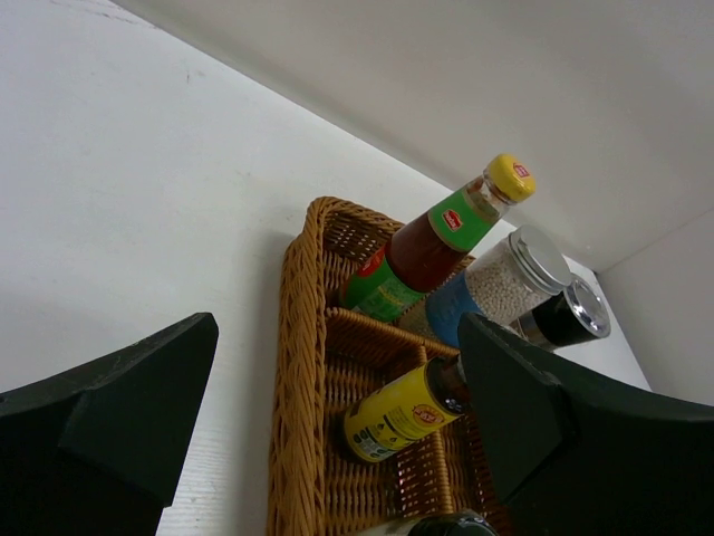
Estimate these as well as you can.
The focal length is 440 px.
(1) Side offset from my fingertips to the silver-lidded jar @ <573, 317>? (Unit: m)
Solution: 0.192 metres to the right.
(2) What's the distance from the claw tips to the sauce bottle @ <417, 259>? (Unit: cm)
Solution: Approx. 17.3 centimetres.
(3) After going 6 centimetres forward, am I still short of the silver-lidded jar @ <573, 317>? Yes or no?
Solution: Yes.
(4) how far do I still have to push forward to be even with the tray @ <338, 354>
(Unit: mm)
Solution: Approx. 92 millimetres.
